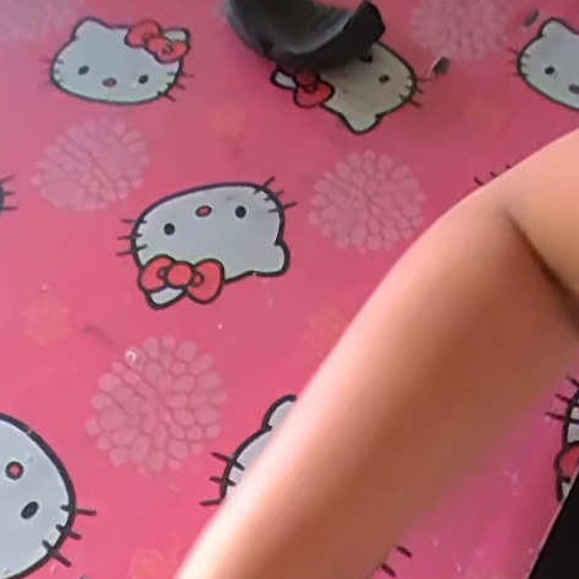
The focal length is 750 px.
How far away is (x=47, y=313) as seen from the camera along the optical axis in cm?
37.8

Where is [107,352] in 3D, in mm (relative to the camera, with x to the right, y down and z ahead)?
(-91, 32, 371)

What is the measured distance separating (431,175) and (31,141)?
23.3 centimetres

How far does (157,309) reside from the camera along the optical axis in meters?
0.38

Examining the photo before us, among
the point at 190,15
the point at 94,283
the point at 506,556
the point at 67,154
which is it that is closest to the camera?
the point at 506,556

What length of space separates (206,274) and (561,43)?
11.01 inches

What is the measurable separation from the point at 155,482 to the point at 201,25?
0.979 ft

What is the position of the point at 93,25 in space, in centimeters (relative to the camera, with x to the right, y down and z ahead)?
(-12.7, -17.1, 47.6)

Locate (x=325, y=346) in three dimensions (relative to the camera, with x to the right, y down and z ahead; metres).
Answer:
(0.018, 0.029, 0.377)

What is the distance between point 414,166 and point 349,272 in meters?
0.08

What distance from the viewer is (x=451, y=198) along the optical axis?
1.386 ft

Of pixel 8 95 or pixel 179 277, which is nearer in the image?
pixel 179 277

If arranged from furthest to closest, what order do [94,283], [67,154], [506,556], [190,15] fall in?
1. [190,15]
2. [67,154]
3. [94,283]
4. [506,556]

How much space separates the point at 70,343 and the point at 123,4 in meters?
0.24

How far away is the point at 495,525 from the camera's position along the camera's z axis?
0.34m

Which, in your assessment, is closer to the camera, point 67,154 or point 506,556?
point 506,556

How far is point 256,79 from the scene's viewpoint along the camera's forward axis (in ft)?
1.50

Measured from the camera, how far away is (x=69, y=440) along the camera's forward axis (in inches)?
13.68

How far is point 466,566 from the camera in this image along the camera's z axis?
327mm

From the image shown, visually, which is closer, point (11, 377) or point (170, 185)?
point (11, 377)

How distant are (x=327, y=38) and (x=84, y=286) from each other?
0.21 m

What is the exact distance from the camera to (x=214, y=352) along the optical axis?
372mm

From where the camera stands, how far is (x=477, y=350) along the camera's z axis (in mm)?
288
